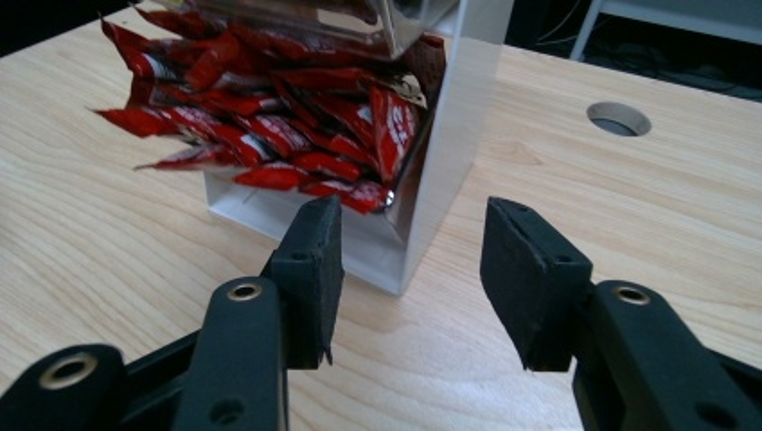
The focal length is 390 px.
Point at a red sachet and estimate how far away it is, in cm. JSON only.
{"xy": [396, 114], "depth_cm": 13.6}
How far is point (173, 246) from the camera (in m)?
0.231
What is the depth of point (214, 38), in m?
0.133
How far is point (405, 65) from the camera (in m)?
0.153
